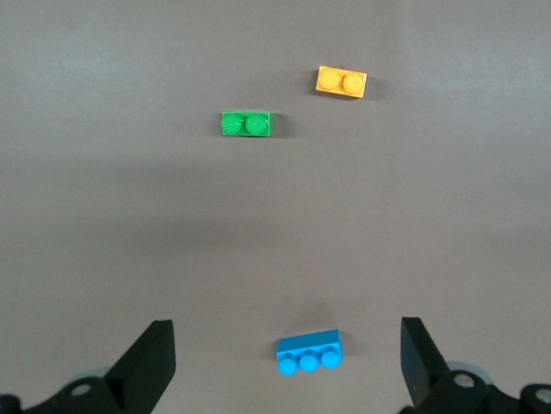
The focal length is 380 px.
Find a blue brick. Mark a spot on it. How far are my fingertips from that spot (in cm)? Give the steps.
Where the fingertips would meet: at (289, 325), depth ≈ 16.4 cm
Blue brick: at (308, 352), depth ≈ 55.6 cm
Forward = object depth − fingertip depth = 55.6 − 16.4 = 39.2 cm
Right of the fingertips ≈ 0.2 cm
Down from the fingertips ≈ 18.7 cm
Distance = √(forward² + right² + down²) = √(39.2² + 0.2² + 18.7²) = 43.4 cm
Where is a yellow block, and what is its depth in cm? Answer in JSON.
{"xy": [340, 82], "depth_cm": 49.8}
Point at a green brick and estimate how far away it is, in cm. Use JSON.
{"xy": [245, 125], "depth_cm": 49.5}
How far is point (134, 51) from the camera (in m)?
0.53
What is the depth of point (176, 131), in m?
0.55
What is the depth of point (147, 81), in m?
0.54
